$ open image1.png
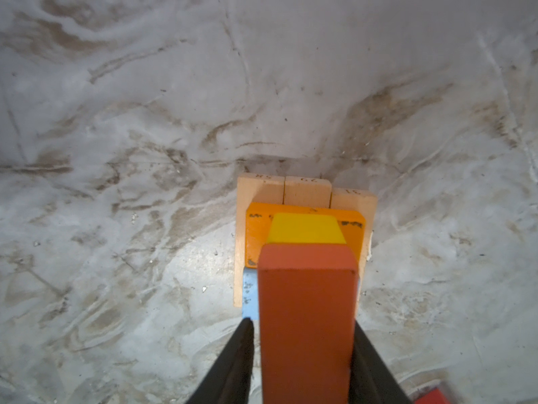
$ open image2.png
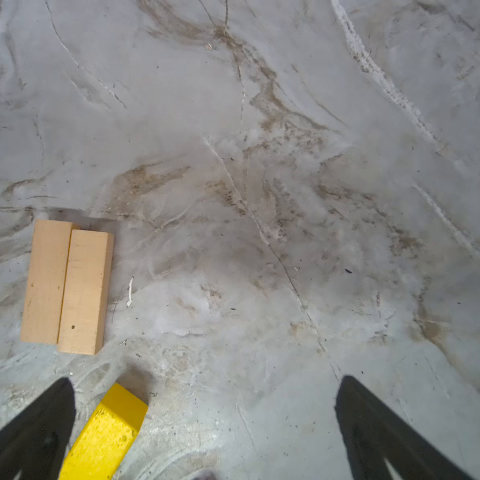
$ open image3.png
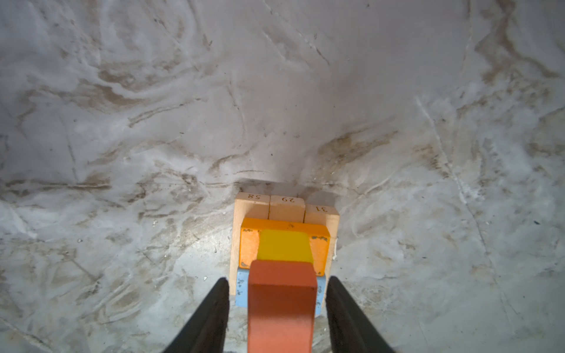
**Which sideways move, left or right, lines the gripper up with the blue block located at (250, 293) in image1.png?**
left

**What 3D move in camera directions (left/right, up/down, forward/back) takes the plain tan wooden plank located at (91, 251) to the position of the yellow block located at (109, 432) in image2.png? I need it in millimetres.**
20 mm right, 98 mm down and 22 mm back

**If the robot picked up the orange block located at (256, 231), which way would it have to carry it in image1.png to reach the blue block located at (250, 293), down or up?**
down

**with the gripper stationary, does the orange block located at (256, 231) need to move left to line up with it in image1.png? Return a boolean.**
false

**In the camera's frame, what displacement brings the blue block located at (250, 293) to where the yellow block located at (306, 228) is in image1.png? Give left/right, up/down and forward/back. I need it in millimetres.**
28 mm right, 34 mm up and 27 mm back

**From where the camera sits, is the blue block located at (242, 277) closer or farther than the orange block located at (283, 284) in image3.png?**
farther

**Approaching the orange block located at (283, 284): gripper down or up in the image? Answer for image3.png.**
up

